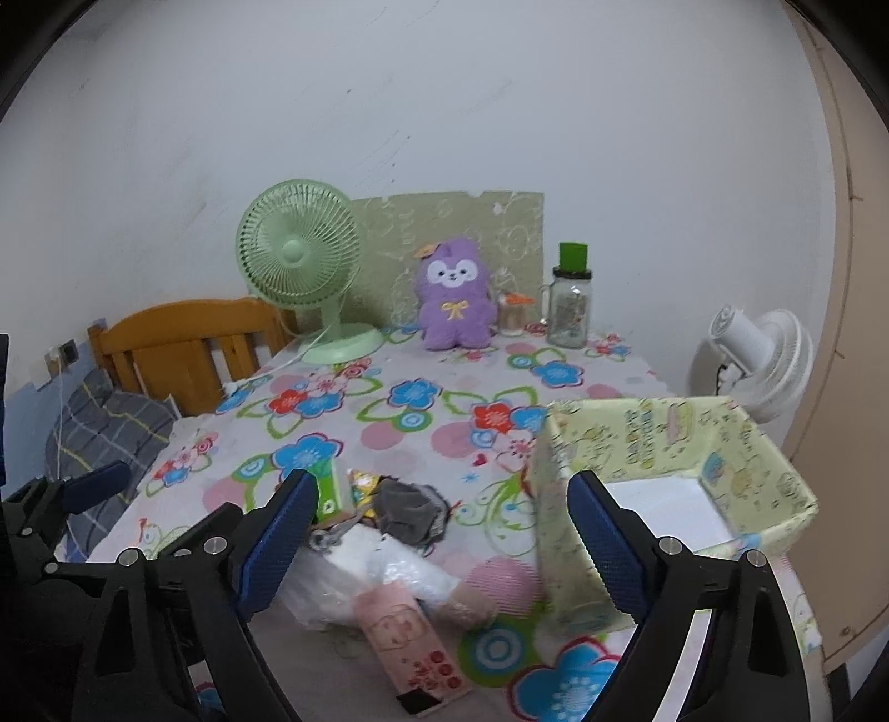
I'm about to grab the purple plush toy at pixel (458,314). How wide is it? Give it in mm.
About 126 millimeters.
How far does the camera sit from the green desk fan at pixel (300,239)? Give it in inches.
About 17.7 inches.
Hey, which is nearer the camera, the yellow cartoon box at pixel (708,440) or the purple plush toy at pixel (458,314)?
The yellow cartoon box.
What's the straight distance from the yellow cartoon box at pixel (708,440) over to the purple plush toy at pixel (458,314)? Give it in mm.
About 438 millimeters.
